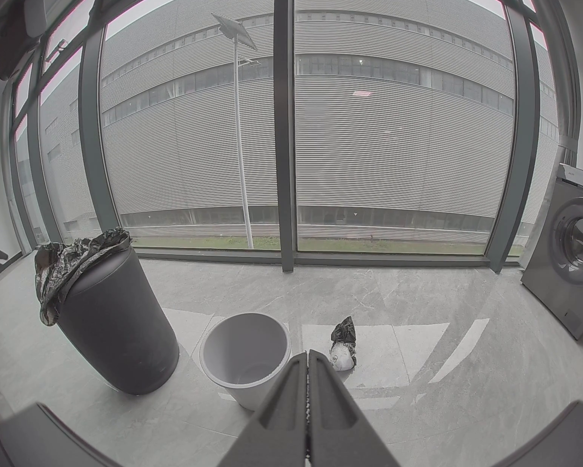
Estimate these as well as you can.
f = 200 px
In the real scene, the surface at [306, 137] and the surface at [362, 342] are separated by 94cm, point to point.
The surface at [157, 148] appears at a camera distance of 103cm.
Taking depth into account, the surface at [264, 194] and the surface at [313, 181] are 28cm apart.
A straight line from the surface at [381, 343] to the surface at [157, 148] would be 155cm long.
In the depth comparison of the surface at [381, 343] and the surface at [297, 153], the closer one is the surface at [381, 343].
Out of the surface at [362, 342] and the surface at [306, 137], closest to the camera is the surface at [362, 342].
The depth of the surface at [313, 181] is 100cm.
